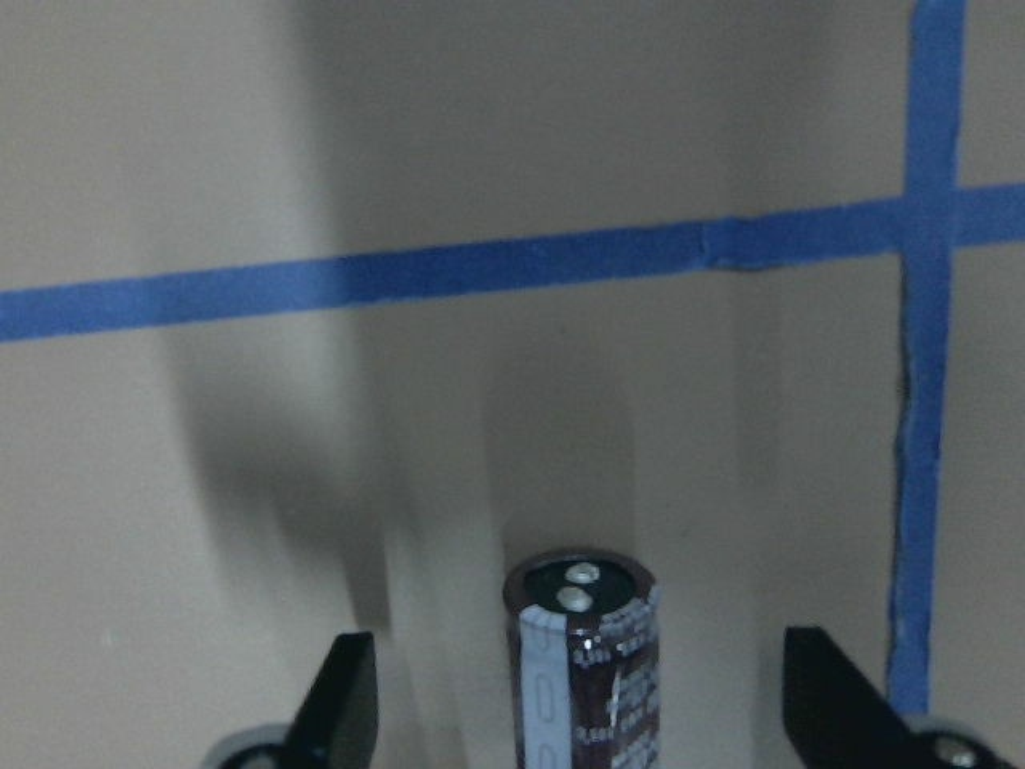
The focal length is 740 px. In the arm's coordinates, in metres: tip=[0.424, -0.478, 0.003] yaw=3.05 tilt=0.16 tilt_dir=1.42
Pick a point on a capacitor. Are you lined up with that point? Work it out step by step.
Capacitor: pixel (582, 604)
Going straight down, the gripper lands at: (574, 653)
Gap right in the image: about 0.001 m
Gap up in the image: about 0.022 m
Image right, in the arm's axes = (cos(yaw), sin(yaw)) = (cos(3.05), sin(3.05)) = (-0.996, 0.091)
Image up, in the arm's axes = (-sin(yaw), cos(yaw)) = (-0.091, -0.996)
Move = gap right * image right + gap up * image up = 0.001 * (-0.996, 0.091) + 0.022 * (-0.091, -0.996) = (-0.003, -0.022) m
New position = tip + move = (0.424, -0.478) + (-0.003, -0.022) = (0.421, -0.500) m
Length of the move = sqrt((-0.003)^2 + (-0.022)^2) = 0.022 m
Lined up (within 0.02 m)? 0.022 >= 0.02, so no
